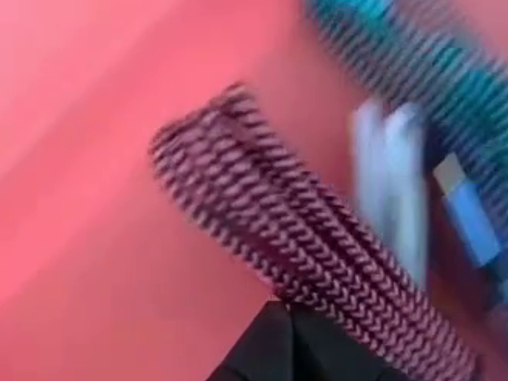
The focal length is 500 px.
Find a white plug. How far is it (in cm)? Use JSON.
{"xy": [389, 165], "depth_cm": 11.4}
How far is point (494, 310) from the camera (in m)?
0.123
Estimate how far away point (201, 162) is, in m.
0.100
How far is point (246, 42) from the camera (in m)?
0.128
